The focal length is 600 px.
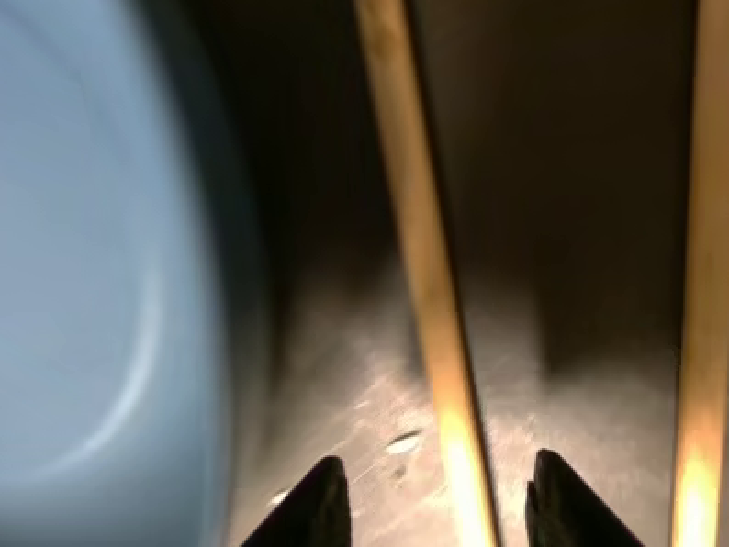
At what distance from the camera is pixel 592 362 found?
0.342 ft

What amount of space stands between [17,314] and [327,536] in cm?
9.7

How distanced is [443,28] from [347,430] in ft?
0.26

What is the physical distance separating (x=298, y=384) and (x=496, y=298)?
4.5cm

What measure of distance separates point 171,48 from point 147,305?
50mm

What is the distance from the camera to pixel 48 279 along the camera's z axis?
0.434 ft

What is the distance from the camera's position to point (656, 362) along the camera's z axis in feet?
0.33

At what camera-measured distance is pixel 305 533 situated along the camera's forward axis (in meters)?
0.07

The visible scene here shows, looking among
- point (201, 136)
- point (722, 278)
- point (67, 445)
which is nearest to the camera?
point (722, 278)

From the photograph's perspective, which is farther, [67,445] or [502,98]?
[67,445]

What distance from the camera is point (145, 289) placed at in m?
0.12

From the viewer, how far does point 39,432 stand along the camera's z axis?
14.3 cm

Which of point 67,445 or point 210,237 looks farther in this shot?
point 67,445

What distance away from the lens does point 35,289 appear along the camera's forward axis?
0.440 feet

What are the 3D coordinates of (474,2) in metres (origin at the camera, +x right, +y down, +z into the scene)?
(0.018, -0.044, 0.096)

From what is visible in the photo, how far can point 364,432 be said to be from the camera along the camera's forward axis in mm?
121

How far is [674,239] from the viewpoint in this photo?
0.313 feet

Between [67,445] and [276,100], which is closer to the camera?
[276,100]

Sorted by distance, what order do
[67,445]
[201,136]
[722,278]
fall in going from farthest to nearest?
[67,445]
[201,136]
[722,278]

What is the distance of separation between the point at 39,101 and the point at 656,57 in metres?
0.11

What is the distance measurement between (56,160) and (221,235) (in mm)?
36

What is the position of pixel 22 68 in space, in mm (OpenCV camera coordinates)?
(-64, -38, 120)

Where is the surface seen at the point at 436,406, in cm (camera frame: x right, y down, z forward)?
(1.4, 2.6, 11.4)
